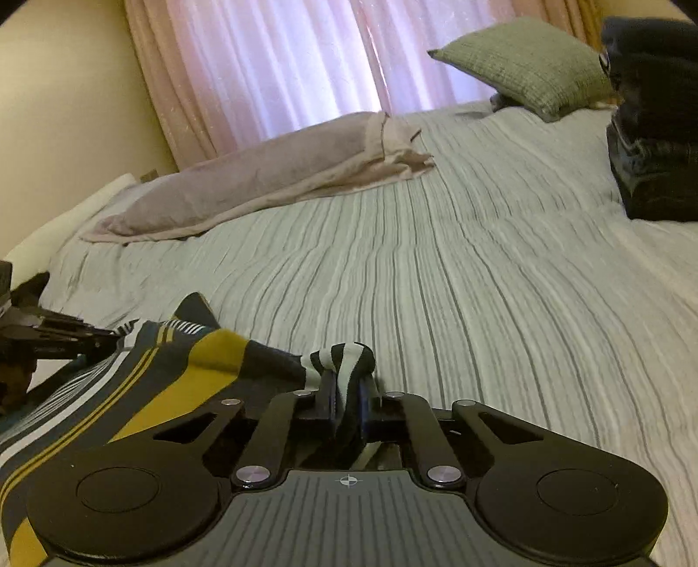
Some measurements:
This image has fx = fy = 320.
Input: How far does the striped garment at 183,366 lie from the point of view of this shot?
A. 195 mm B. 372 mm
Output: A
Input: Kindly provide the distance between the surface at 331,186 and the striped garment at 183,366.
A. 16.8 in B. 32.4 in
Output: A
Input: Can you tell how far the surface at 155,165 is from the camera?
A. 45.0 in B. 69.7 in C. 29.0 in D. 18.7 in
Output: B
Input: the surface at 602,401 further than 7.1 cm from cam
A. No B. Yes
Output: B
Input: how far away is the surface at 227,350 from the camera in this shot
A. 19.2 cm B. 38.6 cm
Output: A
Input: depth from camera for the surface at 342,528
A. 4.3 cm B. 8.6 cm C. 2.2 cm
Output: A
